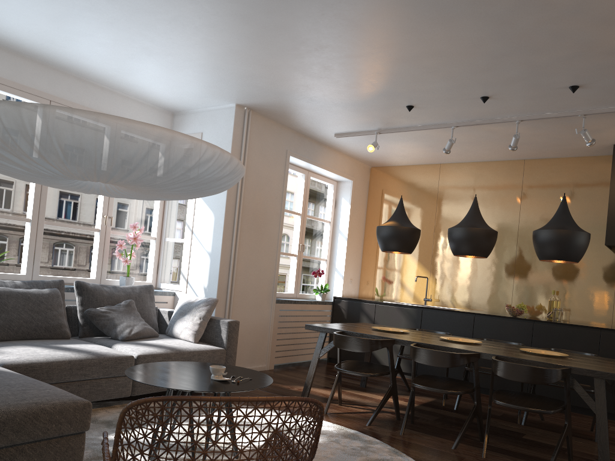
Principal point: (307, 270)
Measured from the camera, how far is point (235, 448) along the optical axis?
10.0ft

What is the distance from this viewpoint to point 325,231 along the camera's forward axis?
29.0 metres

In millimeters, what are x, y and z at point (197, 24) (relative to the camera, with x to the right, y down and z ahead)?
(-771, -1723, 3716)

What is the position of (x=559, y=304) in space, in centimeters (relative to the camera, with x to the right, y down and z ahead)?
(291, 39, 613)

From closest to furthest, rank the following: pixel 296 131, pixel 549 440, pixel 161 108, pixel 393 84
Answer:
pixel 549 440, pixel 393 84, pixel 161 108, pixel 296 131

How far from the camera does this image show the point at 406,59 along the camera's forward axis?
156 inches

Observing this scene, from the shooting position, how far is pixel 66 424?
8.07 feet

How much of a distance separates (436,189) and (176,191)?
5.11 m

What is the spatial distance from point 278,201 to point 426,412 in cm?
281

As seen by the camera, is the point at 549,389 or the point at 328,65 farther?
the point at 549,389

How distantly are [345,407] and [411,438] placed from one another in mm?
883

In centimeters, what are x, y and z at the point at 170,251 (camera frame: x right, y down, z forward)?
(-815, -114, 3154)

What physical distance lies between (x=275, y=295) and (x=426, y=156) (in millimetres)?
2661

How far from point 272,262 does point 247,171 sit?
42.3 inches

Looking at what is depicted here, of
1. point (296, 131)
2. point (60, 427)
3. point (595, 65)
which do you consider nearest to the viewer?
point (60, 427)

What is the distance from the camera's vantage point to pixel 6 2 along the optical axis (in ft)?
12.0

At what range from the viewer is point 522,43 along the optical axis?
3.54 m

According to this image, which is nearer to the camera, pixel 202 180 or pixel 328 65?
pixel 202 180

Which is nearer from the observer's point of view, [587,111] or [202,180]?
[202,180]

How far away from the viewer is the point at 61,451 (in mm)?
2464

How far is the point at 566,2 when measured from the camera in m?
3.01

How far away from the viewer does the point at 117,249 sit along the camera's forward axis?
211 inches

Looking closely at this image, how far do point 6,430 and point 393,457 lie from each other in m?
2.21
